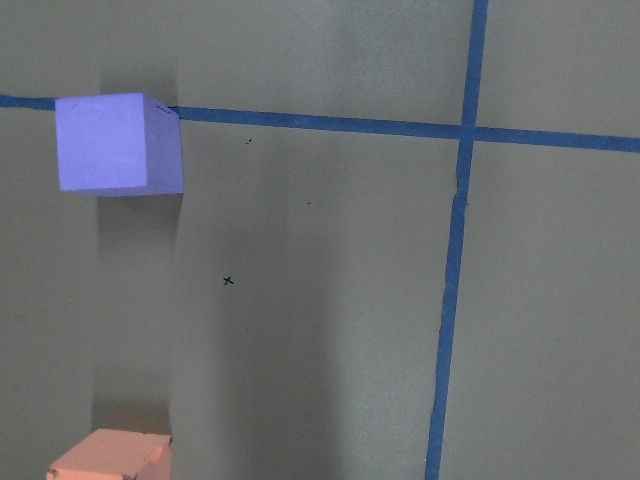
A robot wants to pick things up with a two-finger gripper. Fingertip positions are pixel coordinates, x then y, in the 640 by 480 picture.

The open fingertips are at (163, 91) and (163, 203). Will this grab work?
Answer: Yes

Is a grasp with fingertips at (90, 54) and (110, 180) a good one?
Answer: No

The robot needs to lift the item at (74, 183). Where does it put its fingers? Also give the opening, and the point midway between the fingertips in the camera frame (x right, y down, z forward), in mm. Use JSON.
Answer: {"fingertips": [[104, 210], [134, 90]], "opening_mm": 87, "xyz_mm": [-142, -62, 326]}

